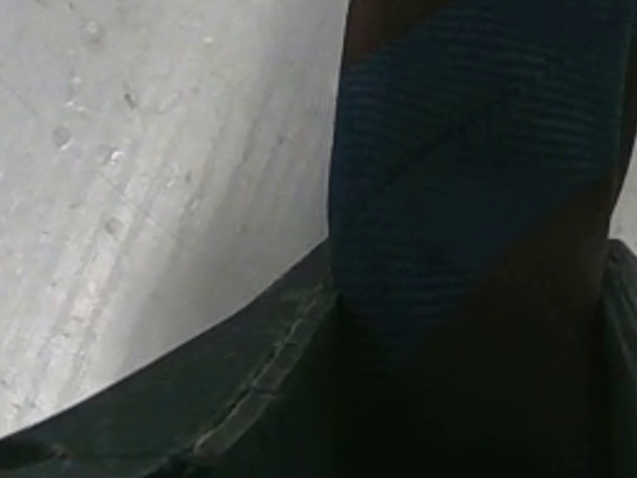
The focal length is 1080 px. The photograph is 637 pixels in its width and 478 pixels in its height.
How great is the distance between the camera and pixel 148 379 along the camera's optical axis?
98mm

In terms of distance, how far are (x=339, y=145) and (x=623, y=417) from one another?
1.79 inches

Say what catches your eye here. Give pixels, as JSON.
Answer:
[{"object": "tie", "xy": [516, 23]}]

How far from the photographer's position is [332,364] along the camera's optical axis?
114 millimetres

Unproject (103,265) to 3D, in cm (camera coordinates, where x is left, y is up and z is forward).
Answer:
(2.8, -0.3, 15.6)

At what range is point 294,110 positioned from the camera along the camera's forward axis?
15.6 centimetres

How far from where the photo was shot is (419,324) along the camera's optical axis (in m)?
0.121

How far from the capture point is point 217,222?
15.6cm

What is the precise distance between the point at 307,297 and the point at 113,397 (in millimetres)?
28

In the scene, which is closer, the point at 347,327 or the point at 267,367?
the point at 267,367

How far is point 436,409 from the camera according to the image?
0.120m

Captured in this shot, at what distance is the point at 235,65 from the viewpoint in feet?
0.511

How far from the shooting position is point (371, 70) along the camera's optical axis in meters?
0.123

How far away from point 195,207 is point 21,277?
0.080 feet

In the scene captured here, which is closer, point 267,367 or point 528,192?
point 267,367

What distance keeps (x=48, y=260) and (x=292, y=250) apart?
0.032 m

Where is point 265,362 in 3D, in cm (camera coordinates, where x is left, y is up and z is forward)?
(0.4, -1.1, 9.9)
